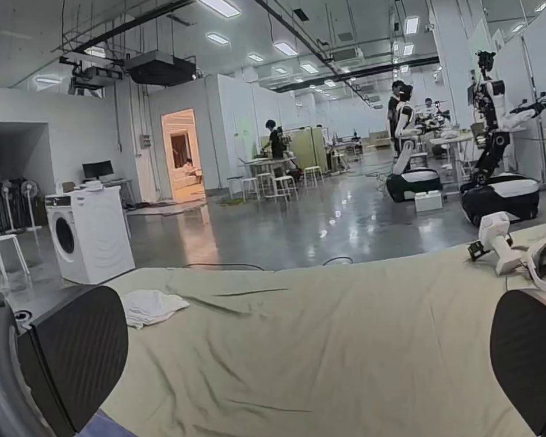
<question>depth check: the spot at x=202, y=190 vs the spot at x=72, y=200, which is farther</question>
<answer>The spot at x=202, y=190.</answer>
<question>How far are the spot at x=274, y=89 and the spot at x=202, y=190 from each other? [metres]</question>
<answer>Around 3.11 m.</answer>
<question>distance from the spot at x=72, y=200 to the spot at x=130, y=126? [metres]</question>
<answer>Around 5.63 m.</answer>
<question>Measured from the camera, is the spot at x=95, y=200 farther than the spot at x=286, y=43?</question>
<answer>No.</answer>
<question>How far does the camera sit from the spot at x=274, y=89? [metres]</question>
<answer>Around 7.66 m.</answer>
